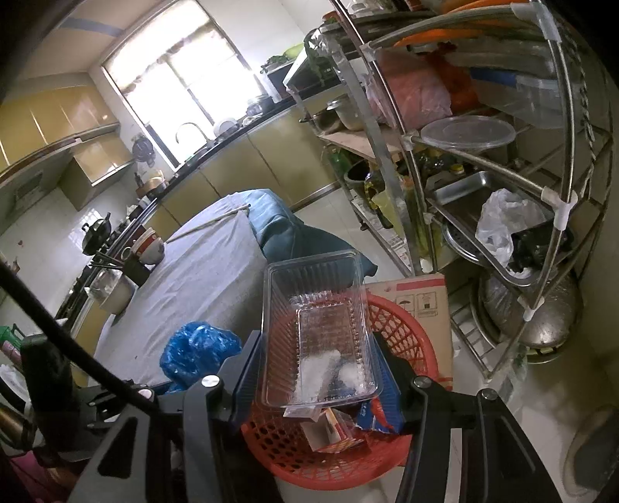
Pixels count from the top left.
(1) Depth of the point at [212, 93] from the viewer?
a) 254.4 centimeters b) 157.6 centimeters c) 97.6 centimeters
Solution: b
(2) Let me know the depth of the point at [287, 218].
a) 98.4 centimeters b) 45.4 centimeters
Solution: b
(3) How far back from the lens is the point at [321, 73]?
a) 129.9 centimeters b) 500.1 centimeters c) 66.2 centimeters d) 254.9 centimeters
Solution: a
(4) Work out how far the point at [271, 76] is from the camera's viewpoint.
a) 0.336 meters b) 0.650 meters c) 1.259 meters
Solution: c
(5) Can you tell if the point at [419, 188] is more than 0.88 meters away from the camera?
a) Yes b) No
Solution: b
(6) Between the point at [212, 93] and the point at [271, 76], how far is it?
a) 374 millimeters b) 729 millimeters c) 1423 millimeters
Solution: b
